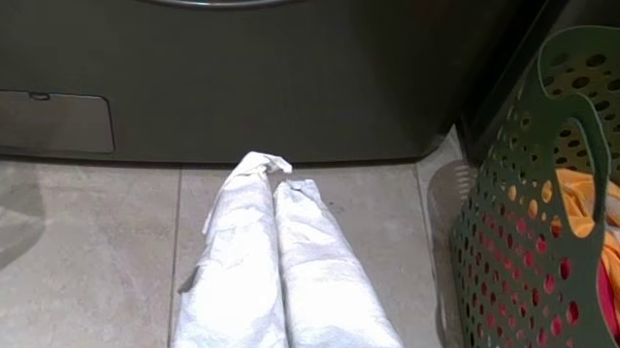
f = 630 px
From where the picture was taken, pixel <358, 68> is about 75.1 cm away.
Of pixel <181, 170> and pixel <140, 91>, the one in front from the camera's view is pixel <140, 91>.
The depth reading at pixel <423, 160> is 94.7 cm.
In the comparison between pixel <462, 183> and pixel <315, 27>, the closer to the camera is pixel <315, 27>.
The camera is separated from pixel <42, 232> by 77.3 cm.
